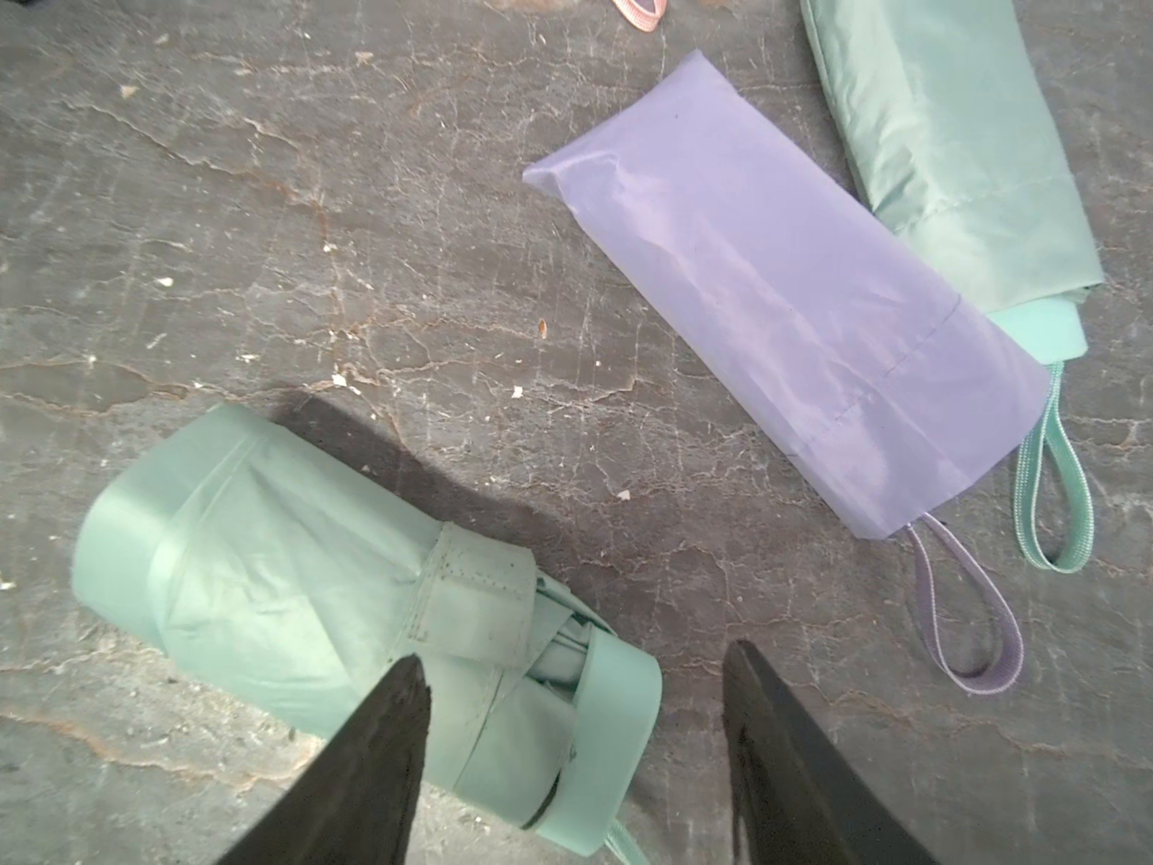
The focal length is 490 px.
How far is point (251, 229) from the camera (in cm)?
18.4
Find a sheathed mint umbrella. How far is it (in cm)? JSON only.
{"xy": [952, 149], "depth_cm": 17.6}
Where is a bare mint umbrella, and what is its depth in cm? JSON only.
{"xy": [278, 585], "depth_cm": 12.2}
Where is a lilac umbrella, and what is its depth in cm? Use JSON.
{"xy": [786, 300], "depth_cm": 16.1}
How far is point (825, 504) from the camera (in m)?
0.186
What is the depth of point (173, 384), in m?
0.172
